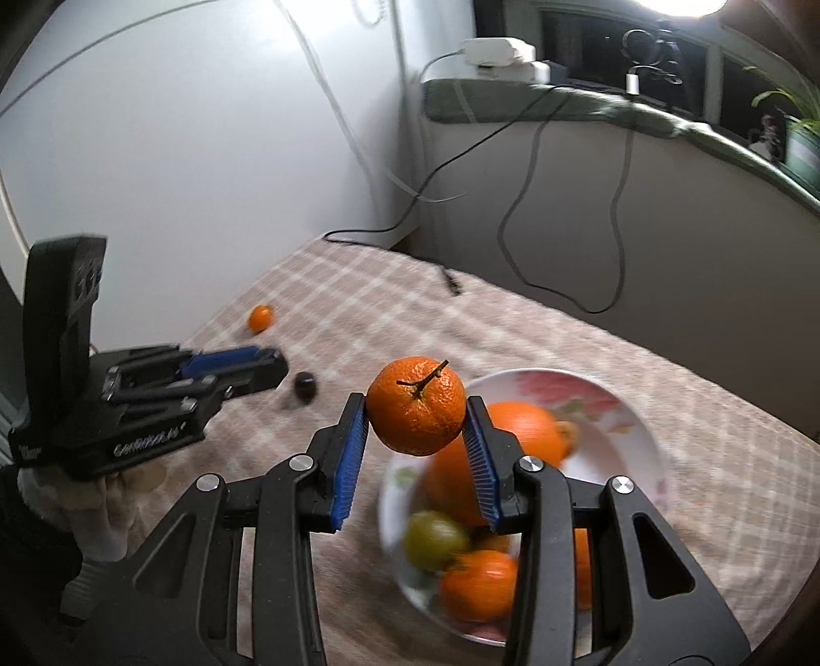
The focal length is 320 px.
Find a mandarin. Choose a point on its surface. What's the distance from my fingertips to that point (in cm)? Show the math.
Where the fingertips would meet: pixel (414, 410), depth: about 12.9 cm
Mandarin: pixel (416, 406), depth: about 10.1 cm
Ahead = object depth - fingertip depth = 10.1 - 12.9 = -2.8 cm
Right of the fingertips: about 0.0 cm
Down from the fingertips: about -1.0 cm
Straight-line distance = sqrt(ahead^2 + right^2 + down^2) = sqrt((-2.8)^2 + 0.0^2 + (-1.0)^2) = 3.0 cm
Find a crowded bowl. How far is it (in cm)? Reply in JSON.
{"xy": [636, 436], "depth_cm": 15.9}
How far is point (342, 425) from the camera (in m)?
0.095
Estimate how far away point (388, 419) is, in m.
0.103
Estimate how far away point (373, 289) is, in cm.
33.5
